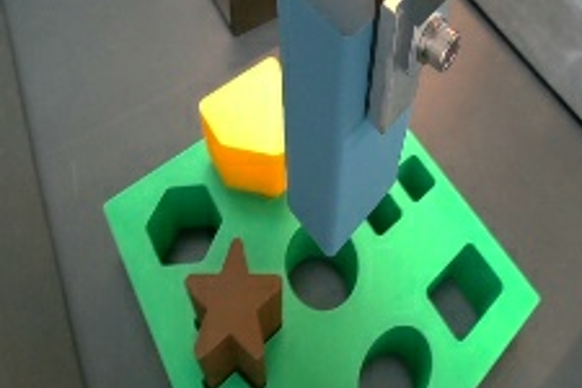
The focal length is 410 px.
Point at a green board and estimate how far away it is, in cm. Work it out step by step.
Location: (425, 247)
Endpoints: (164, 364), (490, 233)
Size in pixels = sqrt((490 - 164)^2 + (364 - 233)^2) = 351 px
Actual size: about 24.2 cm
Distance = focal length * actual size / size in pixels = 410 * 24.2 / 351 = 28.3 cm
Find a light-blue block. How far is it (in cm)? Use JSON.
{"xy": [340, 166], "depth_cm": 15.1}
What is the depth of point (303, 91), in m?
0.143
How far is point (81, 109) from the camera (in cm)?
39.0
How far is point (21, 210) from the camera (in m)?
0.315
